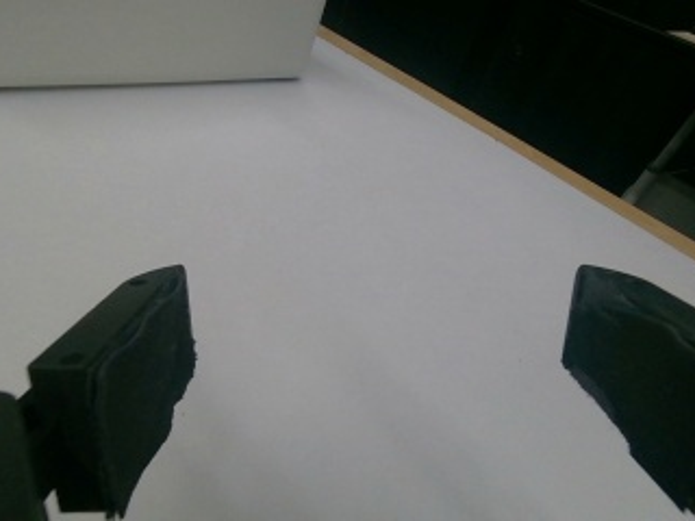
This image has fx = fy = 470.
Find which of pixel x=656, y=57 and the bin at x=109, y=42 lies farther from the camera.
pixel x=656, y=57
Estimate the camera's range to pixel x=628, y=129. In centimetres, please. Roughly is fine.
158 centimetres
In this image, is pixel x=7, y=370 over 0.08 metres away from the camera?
yes
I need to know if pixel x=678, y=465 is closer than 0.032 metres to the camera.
no
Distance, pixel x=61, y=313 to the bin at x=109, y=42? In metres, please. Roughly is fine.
0.20 metres
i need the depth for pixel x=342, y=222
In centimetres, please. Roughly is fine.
27 centimetres
